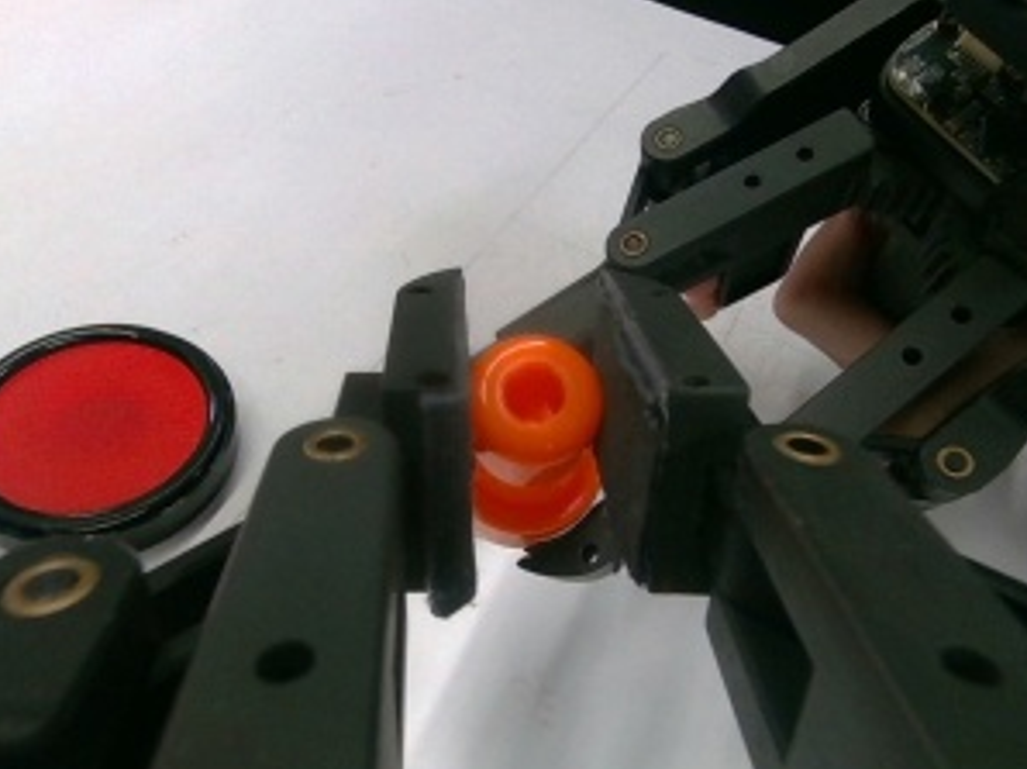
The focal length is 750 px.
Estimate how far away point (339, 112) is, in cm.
31.7
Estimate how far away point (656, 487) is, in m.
0.08
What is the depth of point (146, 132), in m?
0.29
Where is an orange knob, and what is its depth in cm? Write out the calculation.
Location: (535, 384)
Edges: (537, 336), (537, 539)
Span in the image = 539 - 336 = 203 px
Physical span ≈ 2.9 cm
Distance = focal length × physical span / span in the image = 750 × 2.9 / 203 = 10.7 cm
